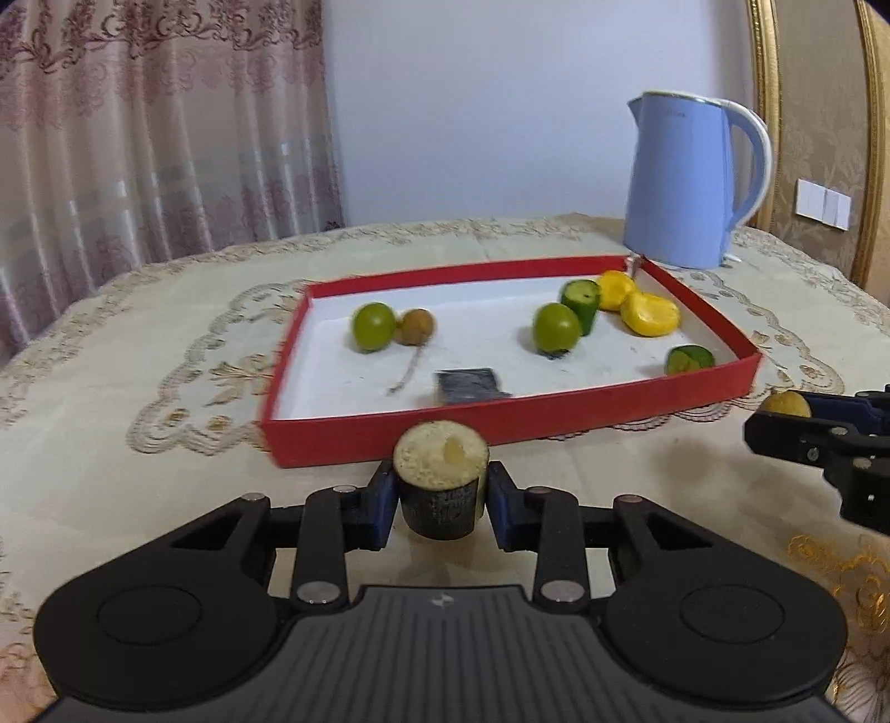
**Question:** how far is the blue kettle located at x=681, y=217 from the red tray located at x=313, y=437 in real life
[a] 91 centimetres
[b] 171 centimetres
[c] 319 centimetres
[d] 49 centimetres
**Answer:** [d] 49 centimetres

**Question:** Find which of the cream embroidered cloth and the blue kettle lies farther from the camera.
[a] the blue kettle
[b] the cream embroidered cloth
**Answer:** [a] the blue kettle

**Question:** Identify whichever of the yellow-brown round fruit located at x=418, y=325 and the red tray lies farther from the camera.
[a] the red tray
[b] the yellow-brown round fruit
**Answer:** [b] the yellow-brown round fruit

